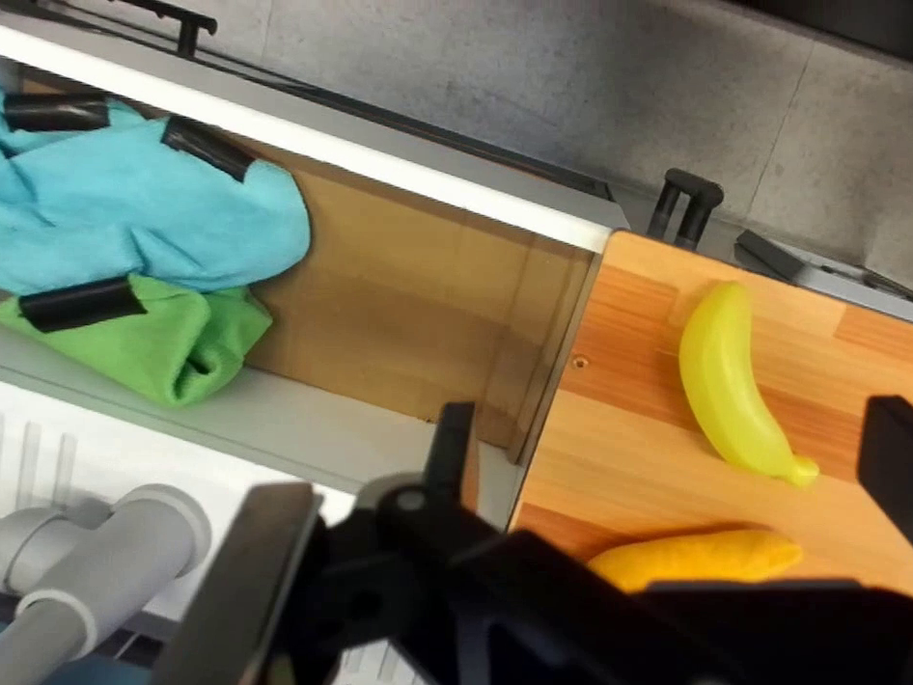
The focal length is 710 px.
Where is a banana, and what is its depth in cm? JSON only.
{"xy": [739, 425], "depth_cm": 32.8}
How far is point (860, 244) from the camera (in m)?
0.920
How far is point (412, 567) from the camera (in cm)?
10.6
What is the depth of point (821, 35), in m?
0.851
